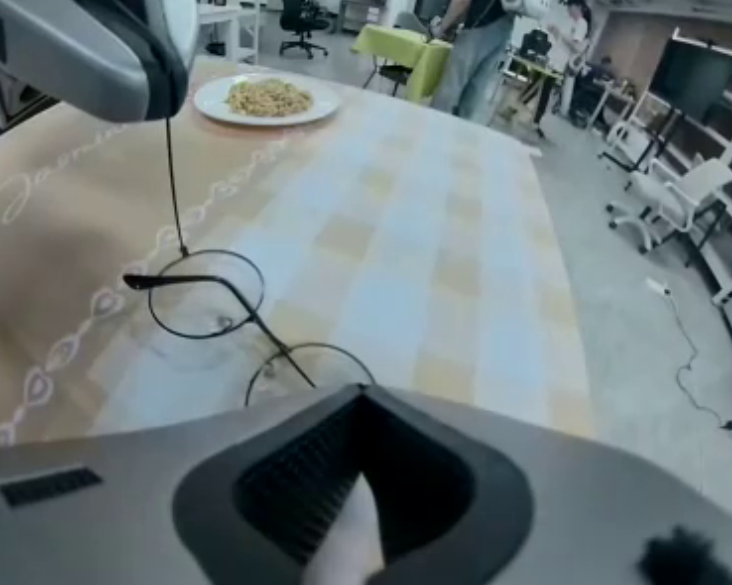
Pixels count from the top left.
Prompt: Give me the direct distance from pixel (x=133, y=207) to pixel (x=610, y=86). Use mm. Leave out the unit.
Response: 6110

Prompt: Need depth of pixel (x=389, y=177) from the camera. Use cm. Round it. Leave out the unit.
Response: 23

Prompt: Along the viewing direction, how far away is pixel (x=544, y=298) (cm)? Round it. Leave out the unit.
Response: 18

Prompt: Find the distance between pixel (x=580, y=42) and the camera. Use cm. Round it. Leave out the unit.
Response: 184

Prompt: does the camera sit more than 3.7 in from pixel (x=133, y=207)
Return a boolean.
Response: True

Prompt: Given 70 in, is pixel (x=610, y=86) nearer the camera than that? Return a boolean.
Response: False

